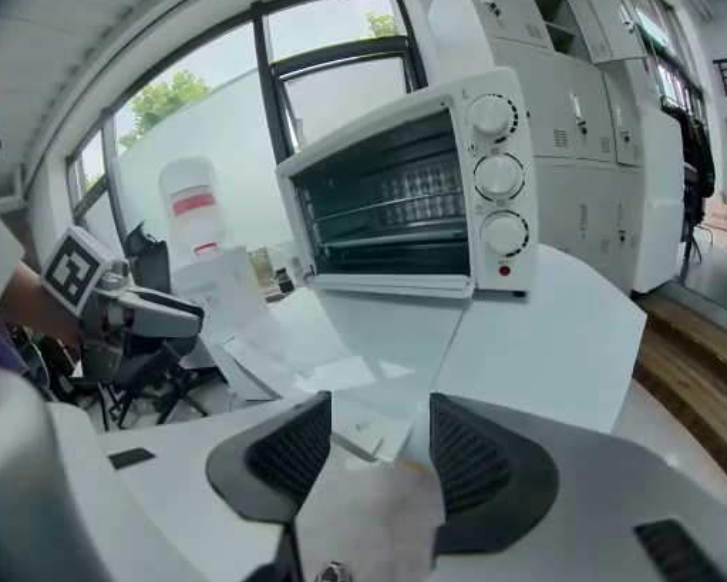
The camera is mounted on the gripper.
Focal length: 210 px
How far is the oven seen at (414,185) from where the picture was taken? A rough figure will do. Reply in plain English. The oven seen at (414,185) lies at roughly 47 cm from the camera.
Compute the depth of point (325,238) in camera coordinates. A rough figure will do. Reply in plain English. The camera sees point (325,238) at a depth of 46 cm.
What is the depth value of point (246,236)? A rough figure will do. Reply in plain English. From where the picture was taken, point (246,236) is about 144 cm away.
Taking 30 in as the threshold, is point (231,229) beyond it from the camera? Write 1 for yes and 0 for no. 1
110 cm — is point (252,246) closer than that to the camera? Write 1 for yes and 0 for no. 0
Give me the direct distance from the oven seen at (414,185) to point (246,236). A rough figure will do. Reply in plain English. distance from the oven seen at (414,185) to point (246,236) is roughly 137 cm
